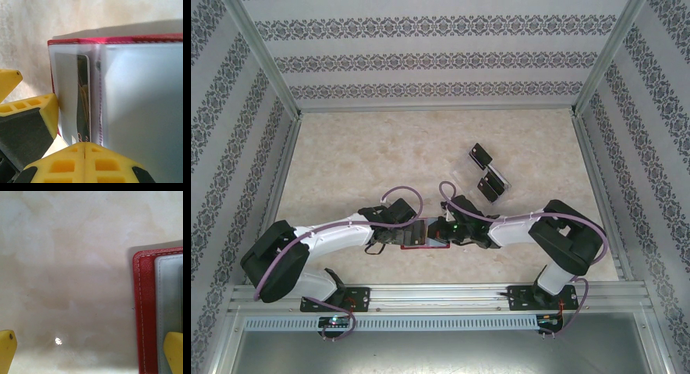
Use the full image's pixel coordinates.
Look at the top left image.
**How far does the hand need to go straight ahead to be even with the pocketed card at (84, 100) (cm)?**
3 centimetres

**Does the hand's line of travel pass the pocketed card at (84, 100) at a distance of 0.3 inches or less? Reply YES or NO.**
NO

